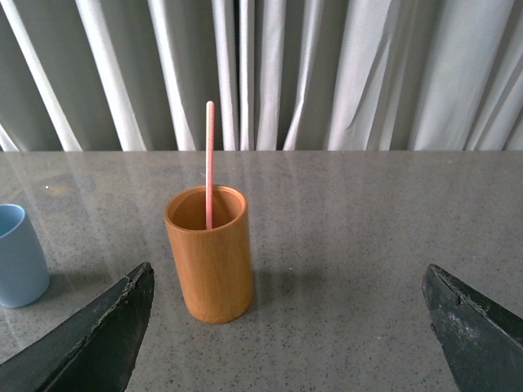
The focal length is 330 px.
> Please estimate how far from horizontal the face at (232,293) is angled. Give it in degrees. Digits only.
90
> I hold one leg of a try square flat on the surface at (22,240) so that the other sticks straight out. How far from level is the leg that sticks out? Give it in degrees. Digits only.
8
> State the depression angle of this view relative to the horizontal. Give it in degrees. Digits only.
33
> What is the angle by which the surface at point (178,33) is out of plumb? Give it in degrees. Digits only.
0
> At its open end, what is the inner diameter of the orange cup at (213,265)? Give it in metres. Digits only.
0.077
